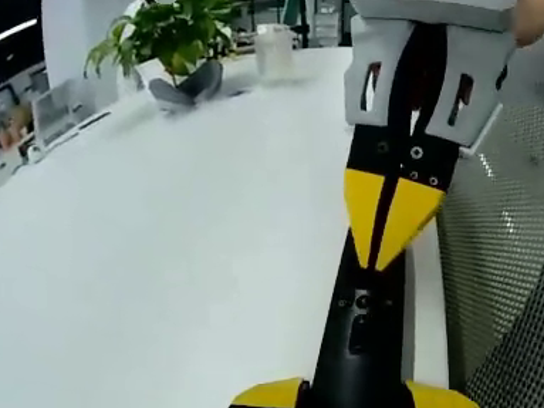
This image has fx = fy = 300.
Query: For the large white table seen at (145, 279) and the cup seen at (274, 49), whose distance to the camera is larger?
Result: The cup is more distant.
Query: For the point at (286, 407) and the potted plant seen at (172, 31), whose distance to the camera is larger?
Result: The potted plant seen at (172, 31) is more distant.
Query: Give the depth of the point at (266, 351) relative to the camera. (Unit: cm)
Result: About 14.1 cm.
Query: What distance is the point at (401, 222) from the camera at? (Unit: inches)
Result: That's 4.9 in.
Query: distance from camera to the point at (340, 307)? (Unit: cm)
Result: 13.7 cm, roughly.
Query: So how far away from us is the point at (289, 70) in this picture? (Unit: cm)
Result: Around 61.2 cm.
